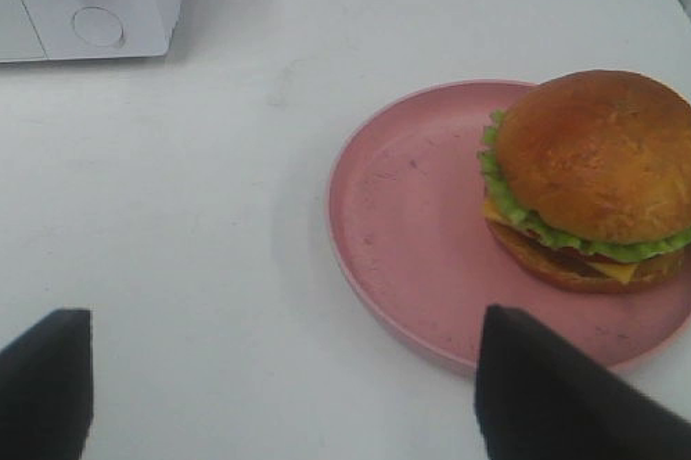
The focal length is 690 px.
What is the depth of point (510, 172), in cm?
36.0
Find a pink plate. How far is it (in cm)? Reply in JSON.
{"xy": [418, 255], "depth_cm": 40.6}
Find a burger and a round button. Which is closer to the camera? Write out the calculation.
Burger: pixel (600, 162), depth ≈ 33.1 cm
Round button: pixel (96, 24), depth ≈ 49.7 cm
Depths: 33.1 < 49.7
Closer to the camera: burger
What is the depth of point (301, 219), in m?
0.432
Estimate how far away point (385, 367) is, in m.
0.365
